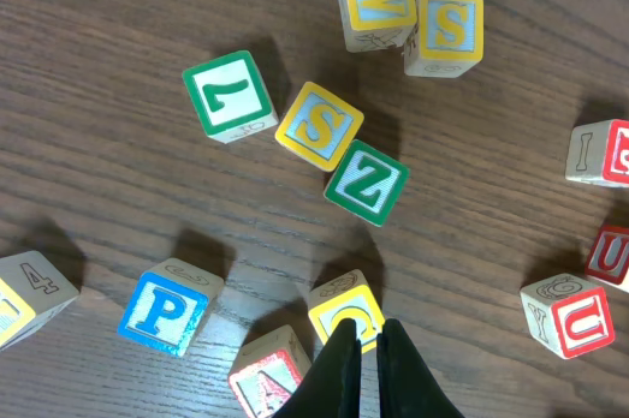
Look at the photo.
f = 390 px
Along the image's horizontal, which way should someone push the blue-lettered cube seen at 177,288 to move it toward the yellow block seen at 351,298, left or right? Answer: right
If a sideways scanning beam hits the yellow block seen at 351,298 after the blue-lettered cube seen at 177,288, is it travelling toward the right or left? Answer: right
